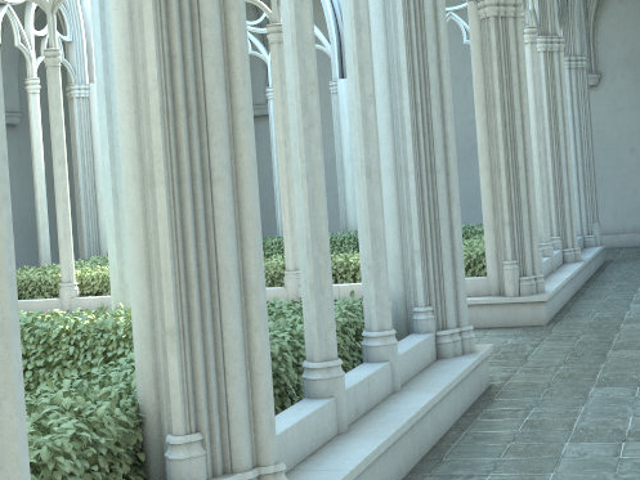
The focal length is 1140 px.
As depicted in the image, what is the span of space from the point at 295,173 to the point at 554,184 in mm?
11903

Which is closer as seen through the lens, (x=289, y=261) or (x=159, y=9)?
(x=159, y=9)

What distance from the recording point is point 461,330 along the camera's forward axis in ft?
32.0

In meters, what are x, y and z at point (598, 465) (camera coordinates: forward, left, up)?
(7.14, -1.74, -1.41)

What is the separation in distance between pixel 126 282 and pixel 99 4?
2586 millimetres

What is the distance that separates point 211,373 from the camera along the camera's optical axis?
5.28 meters

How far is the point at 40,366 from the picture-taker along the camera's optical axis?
986 centimetres

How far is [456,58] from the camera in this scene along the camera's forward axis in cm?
2701

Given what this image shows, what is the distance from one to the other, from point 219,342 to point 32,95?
49.9 feet

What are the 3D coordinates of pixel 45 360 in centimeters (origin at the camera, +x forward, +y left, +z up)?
(988, 229, -101)

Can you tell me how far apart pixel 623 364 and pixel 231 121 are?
21.1 feet

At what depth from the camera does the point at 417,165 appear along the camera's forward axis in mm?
9546

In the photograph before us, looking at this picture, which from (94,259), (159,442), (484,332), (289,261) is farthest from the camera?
(94,259)

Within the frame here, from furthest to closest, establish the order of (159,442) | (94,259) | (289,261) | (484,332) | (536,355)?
(94,259) → (289,261) → (484,332) → (536,355) → (159,442)

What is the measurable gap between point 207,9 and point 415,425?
3.49m

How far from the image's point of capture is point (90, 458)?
5.30 metres

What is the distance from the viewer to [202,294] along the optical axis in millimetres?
5269

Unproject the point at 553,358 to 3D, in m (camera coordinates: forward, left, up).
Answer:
(11.31, -2.32, -1.18)

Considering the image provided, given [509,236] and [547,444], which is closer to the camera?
[547,444]

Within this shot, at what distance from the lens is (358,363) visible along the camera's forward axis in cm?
895

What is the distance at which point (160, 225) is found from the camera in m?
5.18

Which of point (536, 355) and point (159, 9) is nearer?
point (159, 9)

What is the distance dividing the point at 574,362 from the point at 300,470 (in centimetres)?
540
